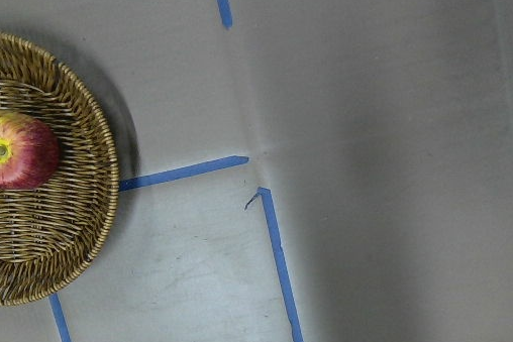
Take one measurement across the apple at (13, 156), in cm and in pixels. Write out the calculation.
Real size: about 6.7 cm
Opposite edges: (13, 111), (13, 189)
Size in the image = 189 - 111 = 78 px
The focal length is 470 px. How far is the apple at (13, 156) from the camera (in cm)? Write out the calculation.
Depth = focal length * real size / size in the image = 470 * 6.7 / 78 = 40.4 cm
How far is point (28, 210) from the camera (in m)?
0.46
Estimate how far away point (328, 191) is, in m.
0.45
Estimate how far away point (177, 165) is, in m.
0.45
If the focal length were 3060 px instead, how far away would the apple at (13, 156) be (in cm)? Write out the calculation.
Depth = focal length * real size / size in the image = 3060 * 6.7 / 78 = 262.8 cm
